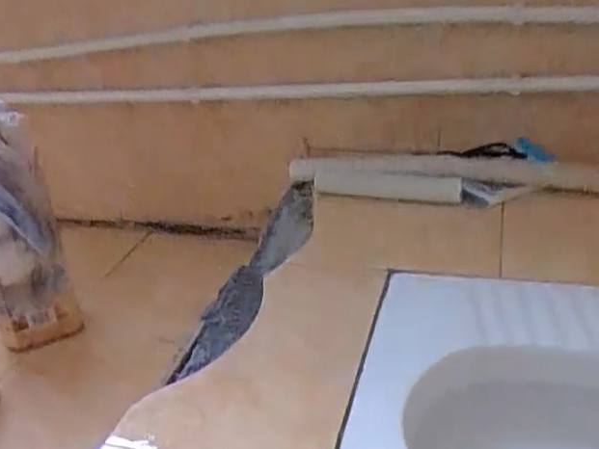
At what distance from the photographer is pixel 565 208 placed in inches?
32.18

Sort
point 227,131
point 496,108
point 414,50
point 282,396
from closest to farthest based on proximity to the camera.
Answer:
point 282,396
point 414,50
point 496,108
point 227,131

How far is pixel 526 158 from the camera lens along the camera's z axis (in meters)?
0.857

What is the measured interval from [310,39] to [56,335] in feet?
1.856

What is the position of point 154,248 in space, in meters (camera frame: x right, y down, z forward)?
(-0.262, 0.043, 1.177)

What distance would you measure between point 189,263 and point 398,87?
1.588ft

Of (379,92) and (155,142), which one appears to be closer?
(379,92)

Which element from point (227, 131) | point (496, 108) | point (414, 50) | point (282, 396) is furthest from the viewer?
point (227, 131)

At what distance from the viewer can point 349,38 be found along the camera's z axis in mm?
851

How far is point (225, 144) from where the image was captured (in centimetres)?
113.7

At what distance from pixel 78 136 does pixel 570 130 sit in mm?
865

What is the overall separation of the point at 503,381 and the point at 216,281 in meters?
0.602

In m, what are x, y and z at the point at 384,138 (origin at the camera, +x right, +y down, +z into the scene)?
(0.144, -0.146, 1.117)

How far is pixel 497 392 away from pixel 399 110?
1.670 feet

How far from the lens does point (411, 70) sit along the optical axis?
92.8cm

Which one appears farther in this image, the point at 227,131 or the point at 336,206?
the point at 227,131

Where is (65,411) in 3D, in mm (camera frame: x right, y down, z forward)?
(-354, 283, 977)

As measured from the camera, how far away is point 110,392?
1007 mm

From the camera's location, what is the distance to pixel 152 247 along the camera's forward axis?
117.6cm

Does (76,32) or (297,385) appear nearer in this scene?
(297,385)

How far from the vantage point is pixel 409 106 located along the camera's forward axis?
0.993 meters

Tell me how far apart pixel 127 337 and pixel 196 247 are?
213mm

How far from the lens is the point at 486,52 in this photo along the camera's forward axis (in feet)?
2.759
